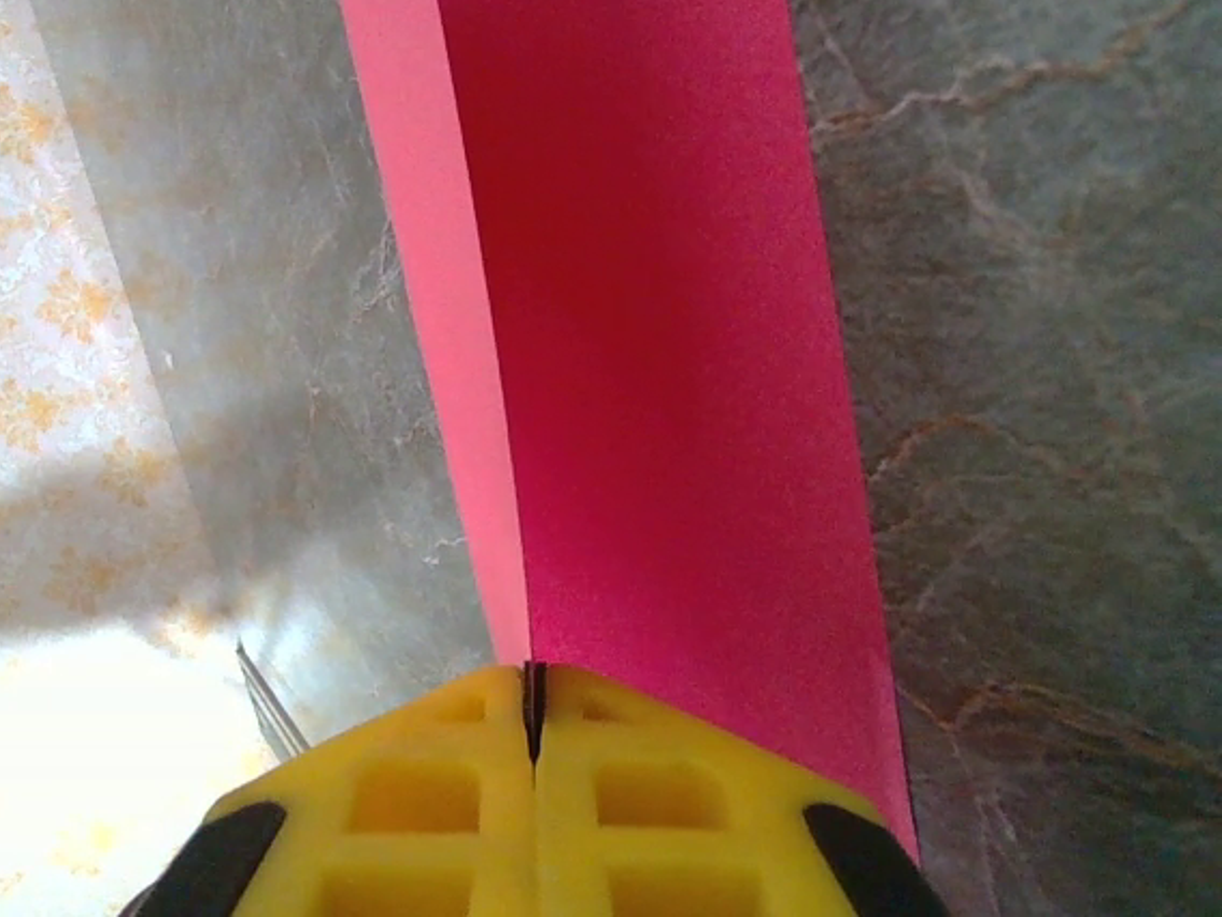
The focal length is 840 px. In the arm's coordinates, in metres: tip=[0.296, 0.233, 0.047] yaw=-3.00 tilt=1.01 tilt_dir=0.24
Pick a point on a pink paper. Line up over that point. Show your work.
Pink paper: pixel (693, 519)
Where the gripper would land: (708, 624)
Offset right in the picture ~ -0.005 m
Offset up in the picture ~ 0.013 m
Picture right, in the arm's axes = (cos(yaw), sin(yaw)) = (cos(-3.00), sin(-3.00)) = (-0.990, -0.141)
Picture up, in the arm's axes = (-sin(yaw), cos(yaw)) = (0.141, -0.990)
Move = offset right * picture right + offset up * picture up = -0.005 * (-0.990, -0.141) + 0.013 * (0.141, -0.990) = (0.007, -0.012) m
Goal = tip + move = (0.296, 0.233) + (0.007, -0.012) = (0.303, 0.221) m
Distance to move = sqrt(0.007**2 + (-0.012)**2) = 0.014 m
Lined up before moving (within 0.02 m)? 0.014 < 0.02, so yes
